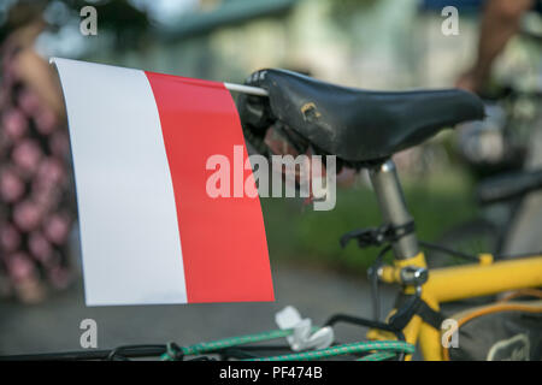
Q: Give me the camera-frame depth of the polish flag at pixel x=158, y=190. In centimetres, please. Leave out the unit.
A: 87.1
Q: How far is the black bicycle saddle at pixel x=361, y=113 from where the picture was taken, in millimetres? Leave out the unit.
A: 986
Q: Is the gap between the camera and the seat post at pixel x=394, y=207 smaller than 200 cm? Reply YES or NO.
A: YES
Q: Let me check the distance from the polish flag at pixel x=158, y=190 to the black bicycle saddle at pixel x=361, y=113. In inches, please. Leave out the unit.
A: 10.0
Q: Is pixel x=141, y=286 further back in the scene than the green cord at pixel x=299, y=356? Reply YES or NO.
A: NO
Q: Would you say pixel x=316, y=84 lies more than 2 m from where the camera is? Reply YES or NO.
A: NO
